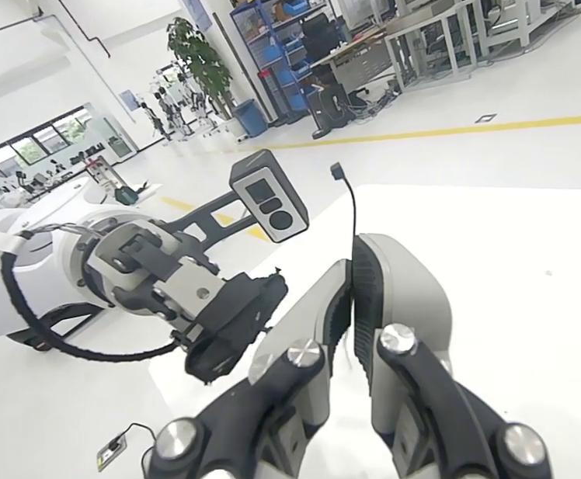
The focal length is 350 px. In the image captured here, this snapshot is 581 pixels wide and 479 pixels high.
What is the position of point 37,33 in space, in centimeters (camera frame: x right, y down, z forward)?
(-366.3, -304.6, 611.6)

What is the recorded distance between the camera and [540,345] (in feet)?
0.99

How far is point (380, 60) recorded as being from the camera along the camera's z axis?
12.896 ft

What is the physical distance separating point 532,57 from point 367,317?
3885mm

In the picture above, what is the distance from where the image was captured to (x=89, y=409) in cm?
190.9

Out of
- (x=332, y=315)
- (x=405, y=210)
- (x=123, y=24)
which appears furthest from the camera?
(x=123, y=24)

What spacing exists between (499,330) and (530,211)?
0.22 metres

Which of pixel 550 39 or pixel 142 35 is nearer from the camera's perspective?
pixel 550 39

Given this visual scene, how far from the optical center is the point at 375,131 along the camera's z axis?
3303mm

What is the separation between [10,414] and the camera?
2307 millimetres

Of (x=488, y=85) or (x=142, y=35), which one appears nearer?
(x=488, y=85)

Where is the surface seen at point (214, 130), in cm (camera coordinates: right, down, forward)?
(-116.2, -176.2, 608.7)

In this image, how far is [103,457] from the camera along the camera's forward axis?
156.6 cm

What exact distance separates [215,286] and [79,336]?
9.731 feet

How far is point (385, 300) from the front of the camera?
0.326 ft

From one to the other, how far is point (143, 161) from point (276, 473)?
22.508 feet

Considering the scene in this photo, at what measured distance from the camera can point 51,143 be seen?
6141mm

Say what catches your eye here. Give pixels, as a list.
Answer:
- zip tie (338, 171)
